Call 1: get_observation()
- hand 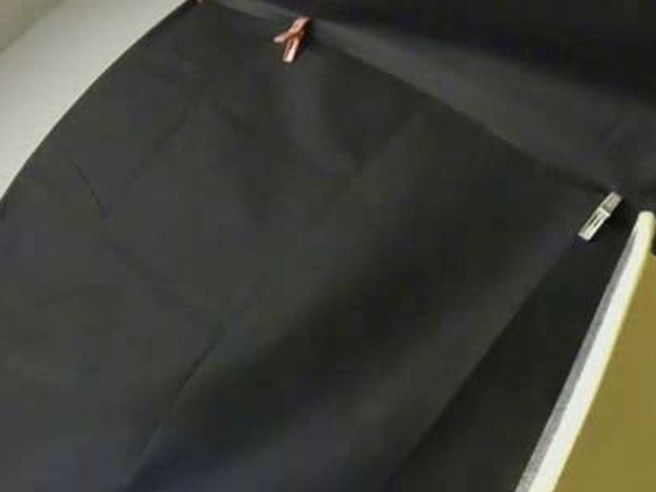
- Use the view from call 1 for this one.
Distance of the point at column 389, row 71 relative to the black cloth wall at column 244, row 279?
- 0.574 m
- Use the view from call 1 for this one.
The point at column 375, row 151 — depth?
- 1.032 m
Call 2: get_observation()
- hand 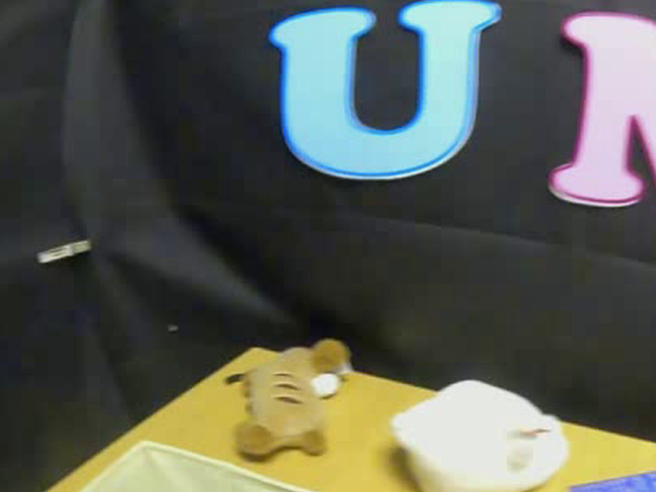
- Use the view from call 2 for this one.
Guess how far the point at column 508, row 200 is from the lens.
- 0.711 m
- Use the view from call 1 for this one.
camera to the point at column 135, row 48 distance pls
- 1.318 m
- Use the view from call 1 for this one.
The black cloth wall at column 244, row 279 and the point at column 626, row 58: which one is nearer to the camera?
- the point at column 626, row 58
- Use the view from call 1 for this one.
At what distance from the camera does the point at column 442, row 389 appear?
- 0.820 m
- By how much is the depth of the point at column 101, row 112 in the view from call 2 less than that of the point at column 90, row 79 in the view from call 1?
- 0.214 m
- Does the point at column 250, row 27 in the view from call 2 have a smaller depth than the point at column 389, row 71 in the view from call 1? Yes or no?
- yes
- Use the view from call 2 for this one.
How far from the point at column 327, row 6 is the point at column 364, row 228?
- 0.425 m
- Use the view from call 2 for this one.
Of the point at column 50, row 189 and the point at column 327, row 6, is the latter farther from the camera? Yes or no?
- no
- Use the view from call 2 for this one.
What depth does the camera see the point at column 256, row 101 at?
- 0.890 m
